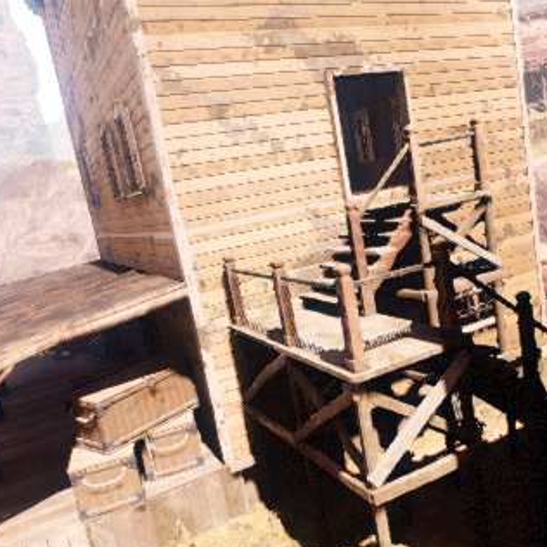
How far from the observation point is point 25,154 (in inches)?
3026

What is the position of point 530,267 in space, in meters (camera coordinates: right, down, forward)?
(5.84, -0.14, 12.18)

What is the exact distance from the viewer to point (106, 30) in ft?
32.7

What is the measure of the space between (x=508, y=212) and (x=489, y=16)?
4025 millimetres

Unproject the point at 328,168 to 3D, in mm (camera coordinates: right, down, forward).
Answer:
(1005, -1868, 9926)

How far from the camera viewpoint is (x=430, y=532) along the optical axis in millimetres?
8170

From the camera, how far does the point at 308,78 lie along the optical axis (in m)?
9.68

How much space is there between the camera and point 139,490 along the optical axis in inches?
347

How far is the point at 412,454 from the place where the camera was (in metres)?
10.5

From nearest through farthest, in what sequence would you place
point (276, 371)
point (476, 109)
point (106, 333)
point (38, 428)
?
point (276, 371)
point (476, 109)
point (38, 428)
point (106, 333)

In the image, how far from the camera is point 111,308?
8594 millimetres

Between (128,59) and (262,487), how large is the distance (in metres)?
7.55

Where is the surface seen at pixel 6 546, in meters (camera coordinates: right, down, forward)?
(-3.97, 4.08, 8.43)

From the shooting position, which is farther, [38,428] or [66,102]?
[66,102]

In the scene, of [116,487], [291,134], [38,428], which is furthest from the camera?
[38,428]

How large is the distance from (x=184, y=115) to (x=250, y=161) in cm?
127

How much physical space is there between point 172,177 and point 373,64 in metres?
4.34

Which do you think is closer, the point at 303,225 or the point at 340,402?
the point at 340,402

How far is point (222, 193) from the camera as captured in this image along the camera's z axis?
9173 mm

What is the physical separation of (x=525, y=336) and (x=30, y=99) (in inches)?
3493

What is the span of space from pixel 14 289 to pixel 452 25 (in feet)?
44.4

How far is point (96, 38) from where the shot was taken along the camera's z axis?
11.0 m

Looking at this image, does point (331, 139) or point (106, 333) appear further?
point (106, 333)
